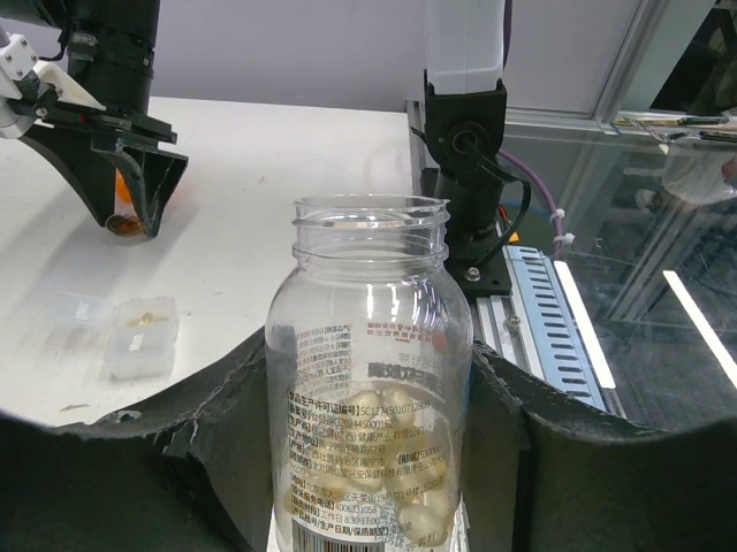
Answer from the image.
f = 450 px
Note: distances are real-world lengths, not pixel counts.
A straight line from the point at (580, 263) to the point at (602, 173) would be 20cm long.
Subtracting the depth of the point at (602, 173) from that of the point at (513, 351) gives -22cm.
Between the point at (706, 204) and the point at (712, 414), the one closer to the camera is the point at (712, 414).
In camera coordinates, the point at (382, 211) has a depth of 9cm.
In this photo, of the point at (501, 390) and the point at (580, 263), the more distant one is the point at (580, 263).
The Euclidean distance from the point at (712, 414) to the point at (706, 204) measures 32cm.
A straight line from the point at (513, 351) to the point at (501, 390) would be 28cm long.
